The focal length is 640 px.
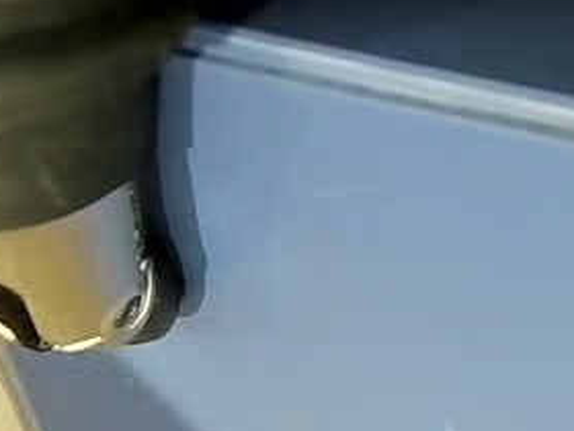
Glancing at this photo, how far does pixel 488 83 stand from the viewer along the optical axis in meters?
0.061

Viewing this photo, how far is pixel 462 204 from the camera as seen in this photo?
6.7 centimetres

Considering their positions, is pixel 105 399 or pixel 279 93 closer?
pixel 279 93

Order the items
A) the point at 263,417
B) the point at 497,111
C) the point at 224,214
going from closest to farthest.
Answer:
1. the point at 497,111
2. the point at 224,214
3. the point at 263,417

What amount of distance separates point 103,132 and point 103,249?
18mm

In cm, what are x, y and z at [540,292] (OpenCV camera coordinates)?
(2.6, 0.8, 6.8)

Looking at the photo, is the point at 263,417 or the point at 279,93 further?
the point at 263,417

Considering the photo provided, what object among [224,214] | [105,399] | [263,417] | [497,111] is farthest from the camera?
[105,399]

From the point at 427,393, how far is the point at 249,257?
0.028 m

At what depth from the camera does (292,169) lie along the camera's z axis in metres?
0.075

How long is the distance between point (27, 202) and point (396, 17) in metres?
0.047

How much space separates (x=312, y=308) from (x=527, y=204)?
3.3 centimetres

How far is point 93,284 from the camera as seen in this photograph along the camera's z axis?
0.283 ft

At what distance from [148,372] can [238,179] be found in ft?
0.164

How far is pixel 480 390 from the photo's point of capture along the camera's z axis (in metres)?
0.079

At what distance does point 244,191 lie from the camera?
8.1 cm

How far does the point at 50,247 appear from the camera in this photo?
3.14 inches

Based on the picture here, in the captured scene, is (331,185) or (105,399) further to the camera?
(105,399)

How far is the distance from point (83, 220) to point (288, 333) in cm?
3.1

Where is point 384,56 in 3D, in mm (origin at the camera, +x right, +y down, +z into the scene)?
(10, -16, 65)

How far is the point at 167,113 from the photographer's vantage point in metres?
0.080

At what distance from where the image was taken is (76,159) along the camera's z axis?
73 mm

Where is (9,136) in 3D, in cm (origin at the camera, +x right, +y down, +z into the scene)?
(-2.9, -0.8, 6.8)
